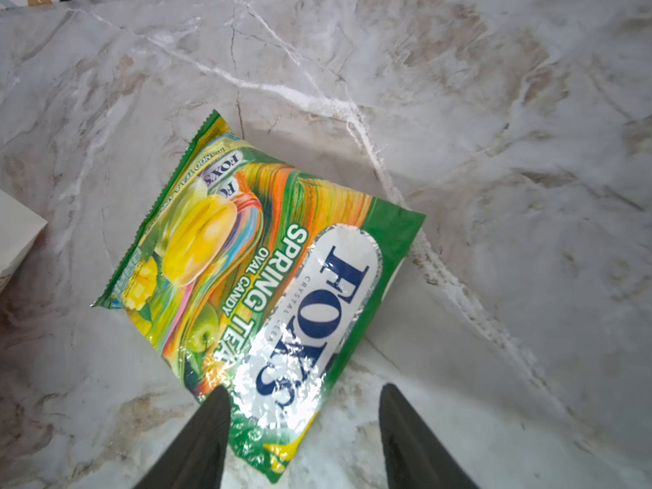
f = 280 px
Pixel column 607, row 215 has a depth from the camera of 5.3 inches.
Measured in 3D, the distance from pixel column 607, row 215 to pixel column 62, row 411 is 13.3 inches.
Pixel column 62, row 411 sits 7.0 inches from the camera.
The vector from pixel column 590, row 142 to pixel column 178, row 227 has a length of 8.5 inches.
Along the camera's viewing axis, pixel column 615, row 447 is 4.6 inches out.
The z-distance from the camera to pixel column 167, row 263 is 5.7 inches.
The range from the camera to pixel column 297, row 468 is 5.5 inches.
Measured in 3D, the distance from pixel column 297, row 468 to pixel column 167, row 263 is 4.8 inches.
